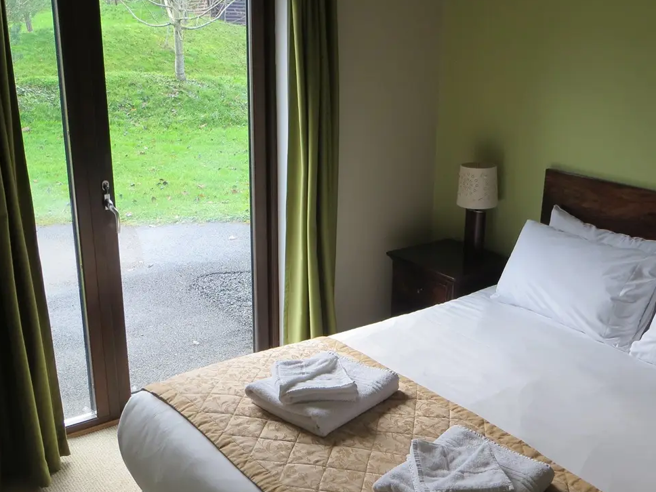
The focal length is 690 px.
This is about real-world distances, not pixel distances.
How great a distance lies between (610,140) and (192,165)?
6.12 feet

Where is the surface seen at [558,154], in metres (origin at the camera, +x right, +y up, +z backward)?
(1.08, 0.43, -3.13)

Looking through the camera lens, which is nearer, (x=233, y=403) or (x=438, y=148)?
(x=233, y=403)

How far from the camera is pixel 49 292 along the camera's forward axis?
2.97 meters

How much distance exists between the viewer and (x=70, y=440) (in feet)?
10.1

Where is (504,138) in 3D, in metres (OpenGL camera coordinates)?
(0.88, 0.54, -3.38)

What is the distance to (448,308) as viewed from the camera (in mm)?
2928

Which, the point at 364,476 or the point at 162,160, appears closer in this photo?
the point at 364,476

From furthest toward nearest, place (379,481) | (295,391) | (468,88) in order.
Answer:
(468,88), (295,391), (379,481)

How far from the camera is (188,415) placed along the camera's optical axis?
2.09 metres

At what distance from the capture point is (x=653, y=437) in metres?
1.94

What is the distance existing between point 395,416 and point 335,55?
1.79m

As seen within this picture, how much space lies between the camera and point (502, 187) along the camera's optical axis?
3447mm

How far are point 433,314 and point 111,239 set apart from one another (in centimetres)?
141

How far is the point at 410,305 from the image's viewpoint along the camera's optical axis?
3566 mm

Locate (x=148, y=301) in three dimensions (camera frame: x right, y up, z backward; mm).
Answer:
(-829, -260, -3258)

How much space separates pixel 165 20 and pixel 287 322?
58.9 inches

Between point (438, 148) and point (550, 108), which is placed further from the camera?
point (438, 148)

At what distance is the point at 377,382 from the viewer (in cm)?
212

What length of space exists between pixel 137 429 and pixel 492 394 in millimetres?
1119

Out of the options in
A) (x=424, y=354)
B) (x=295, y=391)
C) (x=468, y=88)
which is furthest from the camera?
(x=468, y=88)

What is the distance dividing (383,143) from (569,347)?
5.01 feet

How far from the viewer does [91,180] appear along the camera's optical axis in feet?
9.58
